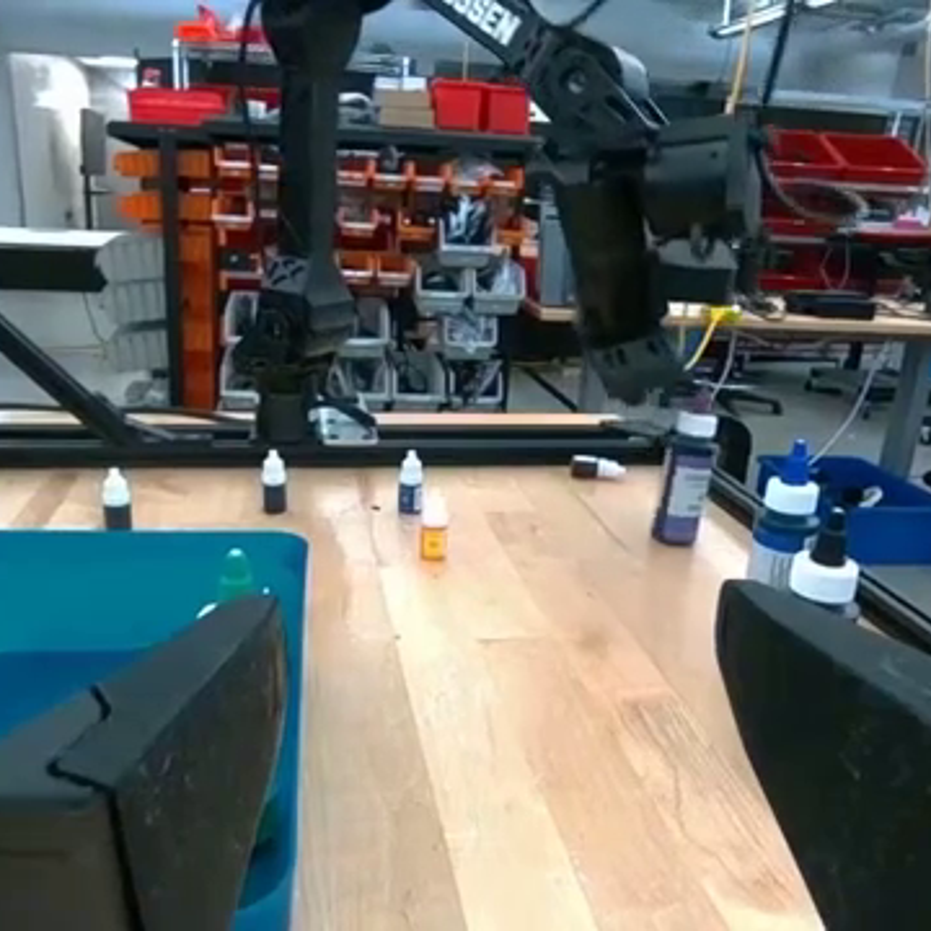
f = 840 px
the blue tray @ (27, 609) lateral displacement ... 22.0 cm to the left
